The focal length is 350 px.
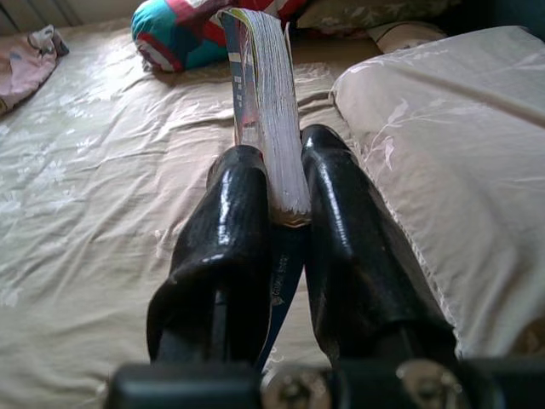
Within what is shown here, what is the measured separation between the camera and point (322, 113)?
2.470 feet

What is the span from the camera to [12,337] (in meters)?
0.478

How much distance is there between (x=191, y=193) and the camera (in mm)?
632

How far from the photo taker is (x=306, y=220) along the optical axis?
2.94 inches

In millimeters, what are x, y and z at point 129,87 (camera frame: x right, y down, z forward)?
(-400, -322, 955)

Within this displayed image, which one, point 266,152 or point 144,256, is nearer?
point 266,152

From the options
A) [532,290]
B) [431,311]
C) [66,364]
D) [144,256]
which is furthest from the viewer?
[144,256]

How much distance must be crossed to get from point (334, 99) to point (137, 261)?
501 millimetres

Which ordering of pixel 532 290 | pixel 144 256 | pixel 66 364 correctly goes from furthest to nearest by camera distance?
pixel 144 256 > pixel 66 364 > pixel 532 290

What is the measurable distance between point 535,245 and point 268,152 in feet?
1.240

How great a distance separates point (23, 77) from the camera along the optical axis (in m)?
1.031

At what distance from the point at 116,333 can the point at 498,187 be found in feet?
1.721

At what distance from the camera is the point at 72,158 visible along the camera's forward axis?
0.766 m

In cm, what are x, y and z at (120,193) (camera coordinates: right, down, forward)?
(-29.3, -1.5, 66.1)

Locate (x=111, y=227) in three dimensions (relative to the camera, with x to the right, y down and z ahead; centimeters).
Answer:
(-28.2, 4.5, 60.0)

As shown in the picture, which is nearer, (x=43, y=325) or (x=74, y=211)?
(x=43, y=325)

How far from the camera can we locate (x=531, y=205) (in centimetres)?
37.5

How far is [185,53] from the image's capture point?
2.999 ft

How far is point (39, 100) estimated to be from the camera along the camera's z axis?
0.969m

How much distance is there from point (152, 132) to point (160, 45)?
274 millimetres

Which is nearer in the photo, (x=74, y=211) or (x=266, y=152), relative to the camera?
(x=266, y=152)

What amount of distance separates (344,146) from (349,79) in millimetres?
647
